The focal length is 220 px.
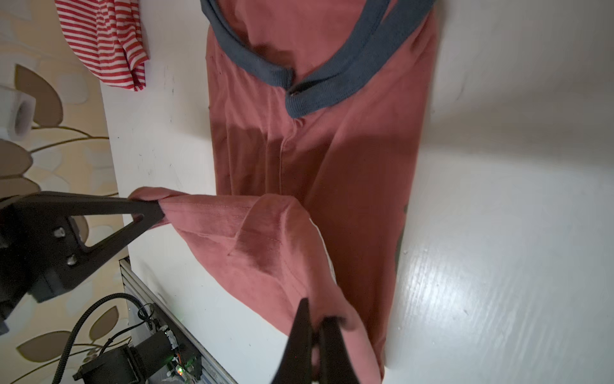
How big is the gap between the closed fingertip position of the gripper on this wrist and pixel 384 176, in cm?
9.8

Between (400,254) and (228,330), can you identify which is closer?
(400,254)

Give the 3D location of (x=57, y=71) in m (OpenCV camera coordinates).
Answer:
(-0.553, -0.234, 0.465)

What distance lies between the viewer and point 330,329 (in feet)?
0.24

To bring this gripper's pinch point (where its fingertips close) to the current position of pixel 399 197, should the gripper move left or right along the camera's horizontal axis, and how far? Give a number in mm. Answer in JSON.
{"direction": "right", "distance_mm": 63}

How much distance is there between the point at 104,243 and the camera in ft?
0.66

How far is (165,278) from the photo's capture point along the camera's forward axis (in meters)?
0.45

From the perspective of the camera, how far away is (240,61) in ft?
0.65

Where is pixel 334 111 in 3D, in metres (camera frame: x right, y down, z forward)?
(0.017, -0.054, 0.162)

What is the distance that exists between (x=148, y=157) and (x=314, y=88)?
14.58 inches

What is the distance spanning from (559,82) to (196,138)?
0.33 meters

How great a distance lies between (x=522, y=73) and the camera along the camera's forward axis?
11.2cm

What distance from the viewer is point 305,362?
6.2cm

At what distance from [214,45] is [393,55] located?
18.7cm

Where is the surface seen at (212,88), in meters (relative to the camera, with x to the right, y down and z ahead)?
(-0.110, -0.103, 0.237)

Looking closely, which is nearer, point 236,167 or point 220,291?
point 236,167

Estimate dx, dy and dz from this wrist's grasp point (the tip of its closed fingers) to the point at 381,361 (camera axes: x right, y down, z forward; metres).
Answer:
(0.060, 0.089, 0.090)

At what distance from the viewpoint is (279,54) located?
7.15 inches

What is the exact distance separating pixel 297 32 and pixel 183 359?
0.58 meters

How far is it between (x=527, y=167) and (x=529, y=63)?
0.166ft

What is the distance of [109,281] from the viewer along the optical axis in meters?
0.62

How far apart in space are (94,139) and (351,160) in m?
0.68

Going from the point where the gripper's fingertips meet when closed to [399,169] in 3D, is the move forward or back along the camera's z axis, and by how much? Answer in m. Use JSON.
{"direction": "forward", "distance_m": 0.054}

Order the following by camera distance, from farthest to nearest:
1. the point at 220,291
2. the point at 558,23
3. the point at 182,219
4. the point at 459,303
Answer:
the point at 220,291 > the point at 182,219 > the point at 459,303 > the point at 558,23

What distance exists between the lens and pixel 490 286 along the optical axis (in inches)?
5.40

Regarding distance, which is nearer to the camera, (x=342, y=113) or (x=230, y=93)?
(x=342, y=113)

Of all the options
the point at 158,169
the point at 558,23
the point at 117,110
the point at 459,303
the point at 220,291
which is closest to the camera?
the point at 558,23
